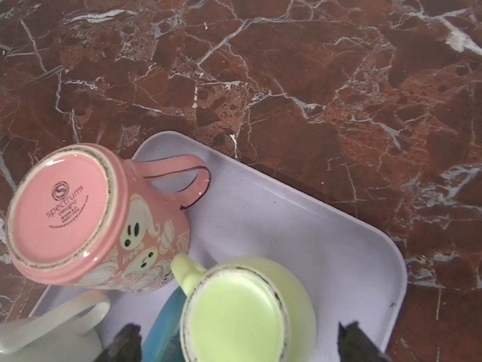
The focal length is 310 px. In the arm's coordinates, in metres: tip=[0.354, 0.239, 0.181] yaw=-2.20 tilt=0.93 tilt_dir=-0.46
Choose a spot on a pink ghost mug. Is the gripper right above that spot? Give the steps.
Pink ghost mug: at (98, 230)
Going straight down, the gripper lands at: (261, 331)
Gap right in the image ≈ -0.093 m
Gap up in the image ≈ 0.049 m
Image right, in the arm's axes = (cos(yaw), sin(yaw)) = (cos(-2.20), sin(-2.20)) = (-0.589, -0.808)
Image up, in the arm's axes = (-sin(yaw), cos(yaw)) = (0.808, -0.589)
Move = gap right * image right + gap up * image up = -0.093 * (-0.589, -0.808) + 0.049 * (0.808, -0.589) = (0.094, 0.046) m
Target = tip + move = (0.354, 0.239) + (0.094, 0.046) = (0.448, 0.285) m
Length of the move = sqrt(0.094^2 + 0.046^2) = 0.105 m
Lined up (within 0.02 m)? 0.105 >= 0.02, so no
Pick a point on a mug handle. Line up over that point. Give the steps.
Mug handle: at (23, 336)
Going straight down, the gripper lands at: (261, 331)
Gap right in the image ≈ -0.165 m
Gap up in the image ≈ -0.004 m
Image right, in the arm's axes = (cos(yaw), sin(yaw)) = (cos(-2.20), sin(-2.20)) = (-0.589, -0.808)
Image up, in the arm's axes = (-sin(yaw), cos(yaw)) = (0.808, -0.589)
Move = gap right * image right + gap up * image up = -0.165 * (-0.589, -0.808) + (-0.004) * (0.808, -0.589) = (0.094, 0.136) m
Target = tip + move = (0.354, 0.239) + (0.094, 0.136) = (0.448, 0.375) m
Length of the move = sqrt(0.094^2 + 0.136^2) = 0.165 m
Lined up to begin with (within 0.02 m)? 0.165 >= 0.02, so no
